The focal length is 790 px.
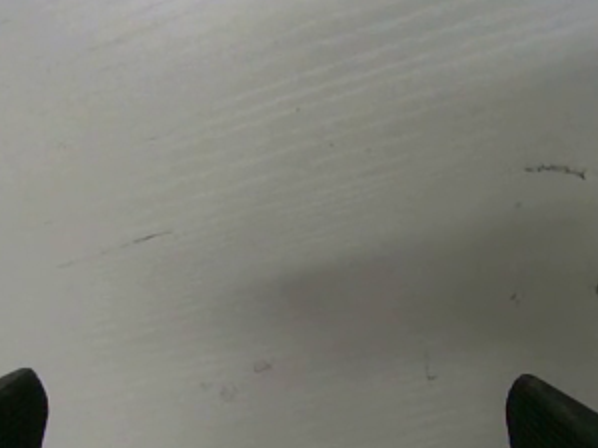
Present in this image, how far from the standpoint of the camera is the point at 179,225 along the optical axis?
0.221 m

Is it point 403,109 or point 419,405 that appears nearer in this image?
point 403,109

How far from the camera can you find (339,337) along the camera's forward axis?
22.7 cm

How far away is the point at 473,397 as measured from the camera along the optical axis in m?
0.229

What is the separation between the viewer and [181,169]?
0.704ft

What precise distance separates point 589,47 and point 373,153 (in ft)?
0.188

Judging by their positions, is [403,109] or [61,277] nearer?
[403,109]

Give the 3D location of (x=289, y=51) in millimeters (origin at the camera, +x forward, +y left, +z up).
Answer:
(199, 2, 42)

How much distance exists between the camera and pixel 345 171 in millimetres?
209

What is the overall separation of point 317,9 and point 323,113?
0.025m

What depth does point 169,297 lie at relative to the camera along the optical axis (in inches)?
9.05

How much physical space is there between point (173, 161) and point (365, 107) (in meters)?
0.054

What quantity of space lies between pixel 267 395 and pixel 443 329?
0.058 metres

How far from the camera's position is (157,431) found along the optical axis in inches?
9.81

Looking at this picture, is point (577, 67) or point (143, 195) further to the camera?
point (143, 195)

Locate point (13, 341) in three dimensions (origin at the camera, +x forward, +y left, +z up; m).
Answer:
(0.244, 0.090, -0.037)

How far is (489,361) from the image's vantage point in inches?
8.80

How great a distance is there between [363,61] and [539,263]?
2.81 inches

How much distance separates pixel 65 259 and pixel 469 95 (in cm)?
12.3

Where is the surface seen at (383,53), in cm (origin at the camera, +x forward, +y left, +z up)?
(19.6, -2.1, 4.1)

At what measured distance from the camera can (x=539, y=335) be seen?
0.218 metres
